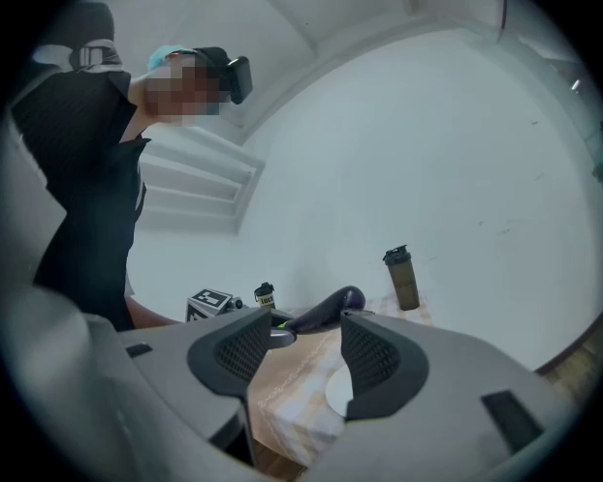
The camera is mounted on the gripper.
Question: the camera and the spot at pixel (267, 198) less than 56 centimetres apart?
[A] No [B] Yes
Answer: [A] No

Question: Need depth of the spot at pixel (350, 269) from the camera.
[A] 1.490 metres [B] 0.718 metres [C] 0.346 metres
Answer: [B] 0.718 metres

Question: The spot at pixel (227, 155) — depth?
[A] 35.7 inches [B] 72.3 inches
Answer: [A] 35.7 inches

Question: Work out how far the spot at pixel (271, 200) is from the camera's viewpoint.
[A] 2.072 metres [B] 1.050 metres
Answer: [B] 1.050 metres

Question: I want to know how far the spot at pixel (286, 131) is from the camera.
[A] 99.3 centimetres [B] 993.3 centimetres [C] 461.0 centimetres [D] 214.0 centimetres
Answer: [A] 99.3 centimetres

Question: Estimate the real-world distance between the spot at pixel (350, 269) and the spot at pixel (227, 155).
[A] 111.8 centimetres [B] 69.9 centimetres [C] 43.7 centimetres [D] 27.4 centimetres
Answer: [A] 111.8 centimetres

